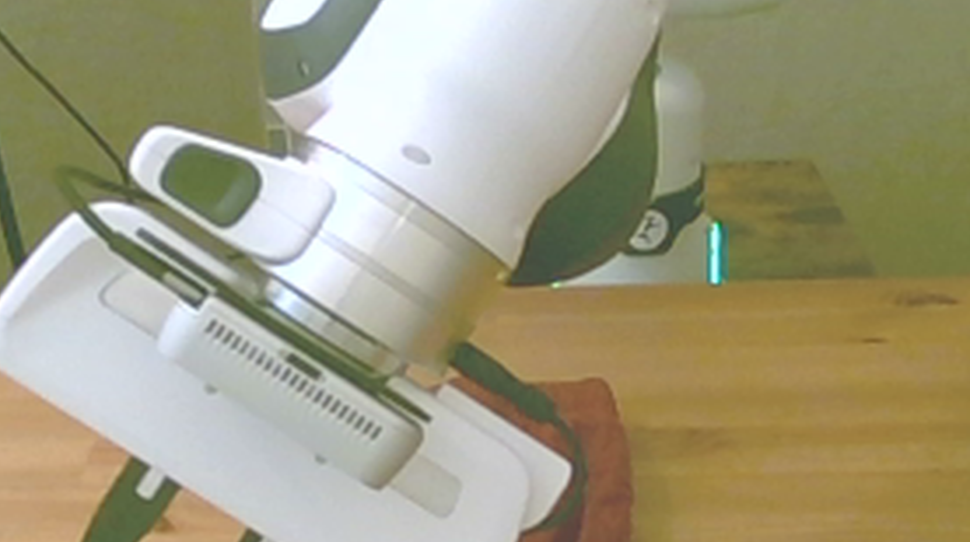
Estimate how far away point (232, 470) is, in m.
0.487
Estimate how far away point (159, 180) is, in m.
0.463
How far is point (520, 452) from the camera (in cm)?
49.5
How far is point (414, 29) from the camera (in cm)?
46.2
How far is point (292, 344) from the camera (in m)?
0.472
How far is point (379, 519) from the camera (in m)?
0.492
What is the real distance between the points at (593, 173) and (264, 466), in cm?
19.3
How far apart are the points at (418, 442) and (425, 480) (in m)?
0.014
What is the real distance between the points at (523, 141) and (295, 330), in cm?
10.1
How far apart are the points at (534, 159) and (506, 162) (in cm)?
1.1
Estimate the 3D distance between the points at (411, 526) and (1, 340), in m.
0.158
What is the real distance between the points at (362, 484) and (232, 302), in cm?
7.9
